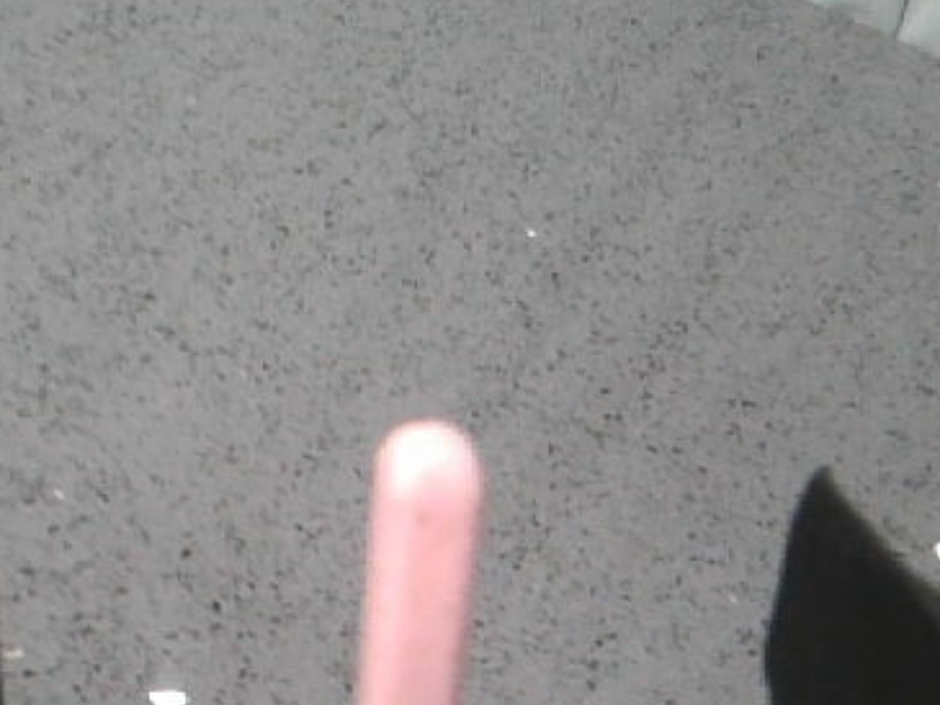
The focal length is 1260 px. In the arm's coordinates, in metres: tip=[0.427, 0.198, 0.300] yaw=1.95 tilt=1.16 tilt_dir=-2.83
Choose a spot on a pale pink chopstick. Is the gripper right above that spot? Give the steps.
Pale pink chopstick: pixel (426, 474)
Where the gripper would land: (385, 632)
Error right in the image ~ -0.002 m
Error up in the image ~ -0.006 m, ignoring height (the point only appears above the landing spot because of the viewpoint)
Image right, in the arm's axes = (cos(yaw), sin(yaw)) = (cos(1.95), sin(1.95)) = (-0.370, 0.929)
Image up, in the arm's axes = (-sin(yaw), cos(yaw)) = (-0.929, -0.370)
Move = error right * image right + error up * image up = -0.002 * (-0.370, 0.929) + (-0.006) * (-0.929, -0.370) = (0.006, 0.000) m
Target = tip + move = (0.427, 0.198) + (0.006, 0.000) = (0.433, 0.198) m
Length of the move = sqrt(0.006**2 + 0.000**2) = 0.006 m
Lined up (within 0.02 m)? 0.006 < 0.02, so yes
